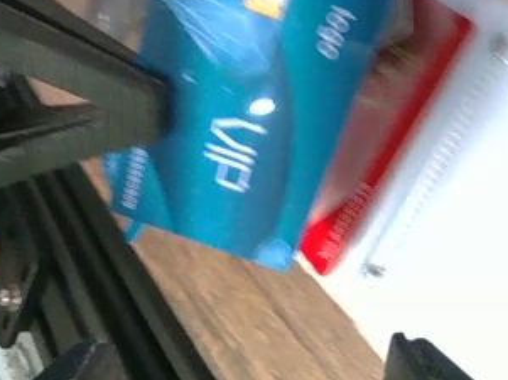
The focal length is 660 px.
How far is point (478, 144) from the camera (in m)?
0.168
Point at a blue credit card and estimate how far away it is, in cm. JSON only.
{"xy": [262, 31], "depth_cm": 14.9}
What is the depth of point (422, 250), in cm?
17.2
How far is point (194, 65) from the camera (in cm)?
15.7
